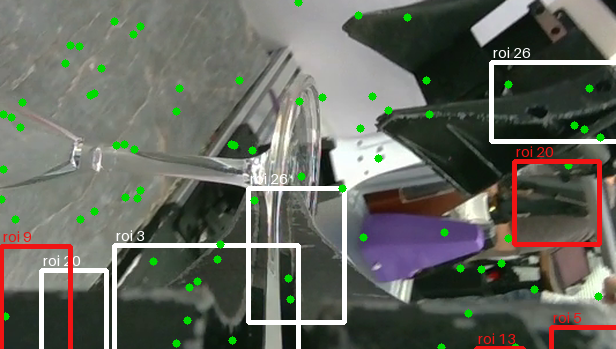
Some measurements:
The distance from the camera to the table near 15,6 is 41.3 cm.
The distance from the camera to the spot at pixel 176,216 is 53.9 cm.
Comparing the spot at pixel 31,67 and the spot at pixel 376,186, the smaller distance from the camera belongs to the spot at pixel 31,67.
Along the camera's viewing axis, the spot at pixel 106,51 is 49.3 cm out.
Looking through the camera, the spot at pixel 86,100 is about 46.4 cm away.
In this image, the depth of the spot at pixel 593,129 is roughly 26.7 cm.
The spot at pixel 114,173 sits 47.8 cm from the camera.
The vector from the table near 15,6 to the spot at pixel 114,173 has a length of 17.4 cm.
